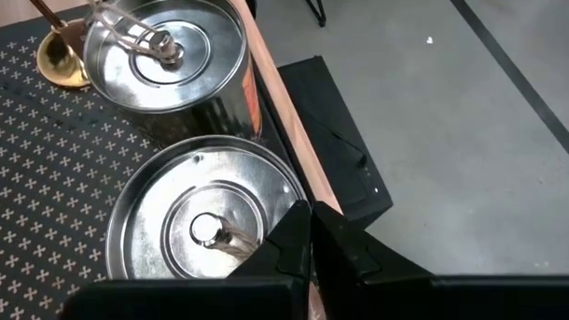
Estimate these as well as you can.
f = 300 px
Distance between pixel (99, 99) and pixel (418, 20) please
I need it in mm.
1794 millimetres
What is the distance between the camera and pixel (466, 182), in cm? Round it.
128 centimetres
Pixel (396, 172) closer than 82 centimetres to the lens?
no
